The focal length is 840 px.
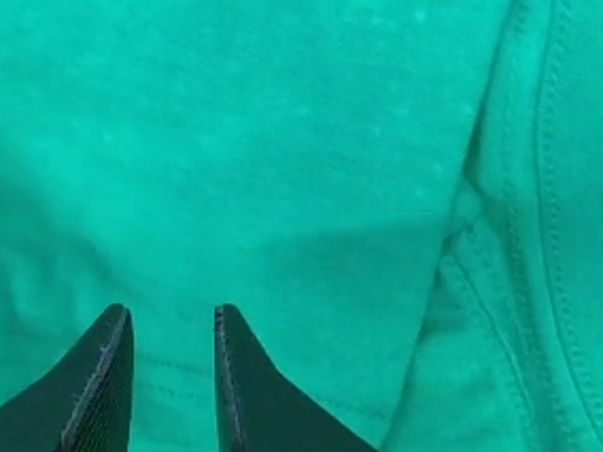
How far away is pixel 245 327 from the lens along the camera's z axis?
135mm

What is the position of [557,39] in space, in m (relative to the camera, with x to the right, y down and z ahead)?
(0.048, -0.035, 0.164)

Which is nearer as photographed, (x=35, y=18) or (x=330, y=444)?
(x=330, y=444)

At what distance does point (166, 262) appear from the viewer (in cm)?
19.7

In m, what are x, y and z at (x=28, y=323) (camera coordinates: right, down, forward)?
(-0.069, 0.025, 0.206)

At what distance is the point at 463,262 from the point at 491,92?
0.035 meters

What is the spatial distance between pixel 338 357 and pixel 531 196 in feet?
0.181

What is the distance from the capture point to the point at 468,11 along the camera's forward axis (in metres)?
0.165

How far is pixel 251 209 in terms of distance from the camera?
0.615 ft

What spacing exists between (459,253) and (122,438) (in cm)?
8.0

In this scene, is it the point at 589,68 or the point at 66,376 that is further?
the point at 589,68

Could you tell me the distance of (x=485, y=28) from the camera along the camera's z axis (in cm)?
16.5

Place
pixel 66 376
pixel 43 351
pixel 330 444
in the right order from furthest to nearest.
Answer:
pixel 43 351, pixel 66 376, pixel 330 444

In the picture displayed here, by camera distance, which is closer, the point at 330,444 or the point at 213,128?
the point at 330,444

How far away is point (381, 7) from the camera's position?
169mm

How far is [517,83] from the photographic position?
166 mm

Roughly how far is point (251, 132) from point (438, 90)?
0.041m

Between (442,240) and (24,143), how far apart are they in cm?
10.1

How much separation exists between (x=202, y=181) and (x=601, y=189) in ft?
0.272

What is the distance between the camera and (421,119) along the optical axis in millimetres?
172

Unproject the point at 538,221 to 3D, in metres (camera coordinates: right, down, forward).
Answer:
(0.047, -0.001, 0.175)

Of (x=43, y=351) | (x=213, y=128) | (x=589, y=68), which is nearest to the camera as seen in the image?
(x=589, y=68)

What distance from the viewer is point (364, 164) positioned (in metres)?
0.177
